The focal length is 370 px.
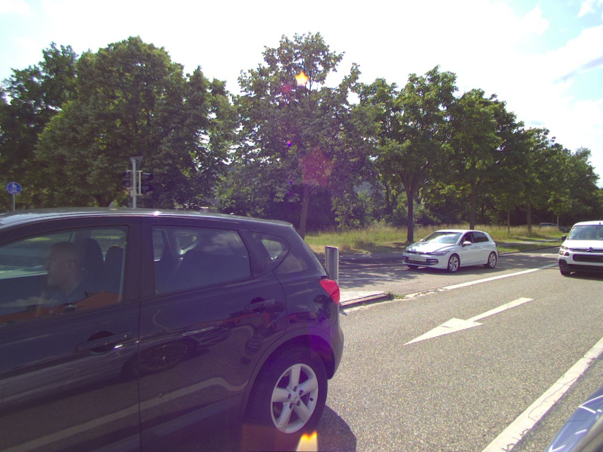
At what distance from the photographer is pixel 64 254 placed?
6.36 feet

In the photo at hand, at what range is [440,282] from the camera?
10.1 meters

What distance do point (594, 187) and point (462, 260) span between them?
89.8 metres

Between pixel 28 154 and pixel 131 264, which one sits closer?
pixel 131 264

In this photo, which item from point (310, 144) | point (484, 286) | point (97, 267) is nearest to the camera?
point (97, 267)

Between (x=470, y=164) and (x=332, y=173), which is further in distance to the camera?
(x=470, y=164)

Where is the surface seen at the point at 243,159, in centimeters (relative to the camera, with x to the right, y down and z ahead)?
(-264, -290, 1681)

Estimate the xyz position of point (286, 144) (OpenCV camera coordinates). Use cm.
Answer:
(-85, -457, 2176)

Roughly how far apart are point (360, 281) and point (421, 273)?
2.98m

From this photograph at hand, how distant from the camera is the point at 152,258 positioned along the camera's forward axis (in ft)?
11.0

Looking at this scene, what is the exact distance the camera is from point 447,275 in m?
11.7

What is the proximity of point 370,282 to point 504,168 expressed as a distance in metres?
26.0

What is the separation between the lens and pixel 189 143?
70.4 feet

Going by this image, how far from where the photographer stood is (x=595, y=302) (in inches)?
298

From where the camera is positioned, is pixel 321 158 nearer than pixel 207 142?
Yes

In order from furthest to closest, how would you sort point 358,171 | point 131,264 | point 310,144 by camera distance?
point 358,171 > point 310,144 > point 131,264

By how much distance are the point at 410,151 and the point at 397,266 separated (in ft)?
38.8

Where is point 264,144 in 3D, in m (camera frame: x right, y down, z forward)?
(-1.95, -4.05, 19.22)

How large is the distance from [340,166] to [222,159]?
6996 mm

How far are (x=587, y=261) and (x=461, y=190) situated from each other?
23203mm

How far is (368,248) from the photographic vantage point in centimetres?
2087

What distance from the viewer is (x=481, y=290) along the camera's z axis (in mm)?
8828

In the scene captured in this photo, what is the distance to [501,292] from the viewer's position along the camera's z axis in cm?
862
